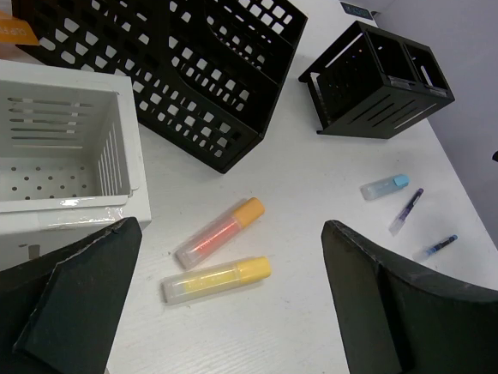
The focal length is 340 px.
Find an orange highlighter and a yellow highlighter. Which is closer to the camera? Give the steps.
Orange highlighter: pixel (227, 225), depth: about 36.8 cm
Yellow highlighter: pixel (191, 285), depth: about 32.8 cm
Comparison: 32.8 < 36.8
Answer: yellow highlighter
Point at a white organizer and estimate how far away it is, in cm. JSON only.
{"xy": [60, 171], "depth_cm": 30.0}
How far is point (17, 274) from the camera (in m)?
0.084
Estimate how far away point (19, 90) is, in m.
0.205
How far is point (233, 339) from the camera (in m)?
0.340
